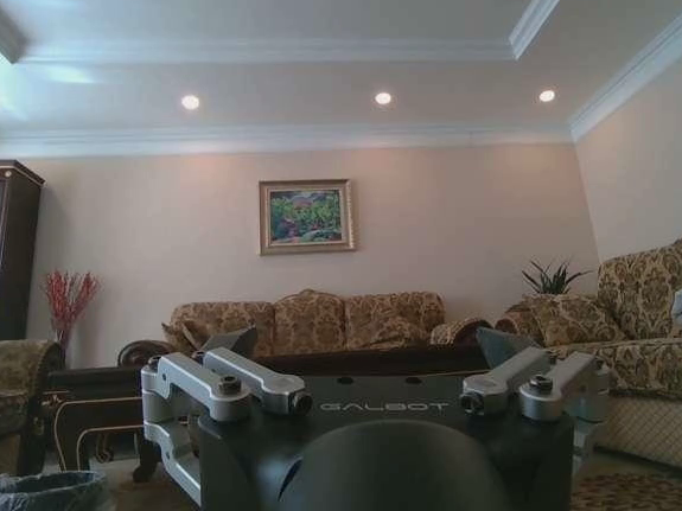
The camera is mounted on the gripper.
I need the width of the framed painting. Report lengths in m. Reply in plain English.
Looks like 0.74 m.

